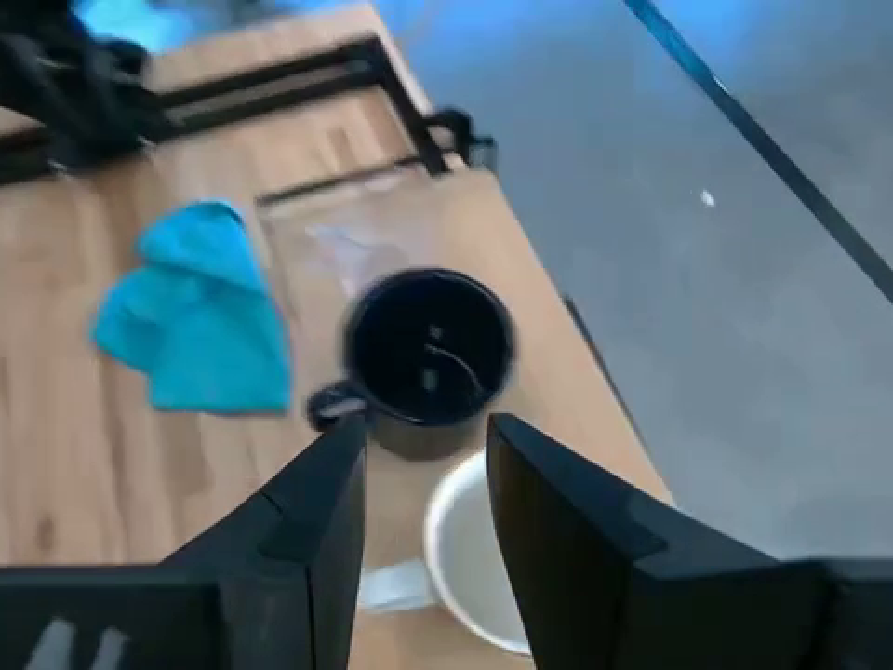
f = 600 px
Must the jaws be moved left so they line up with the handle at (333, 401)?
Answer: yes
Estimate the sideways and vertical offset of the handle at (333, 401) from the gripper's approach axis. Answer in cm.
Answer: 3.6 centimeters left, 10.6 centimeters down
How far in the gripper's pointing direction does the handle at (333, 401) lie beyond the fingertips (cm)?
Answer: ~22.5 centimeters
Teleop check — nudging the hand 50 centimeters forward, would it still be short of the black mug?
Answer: no
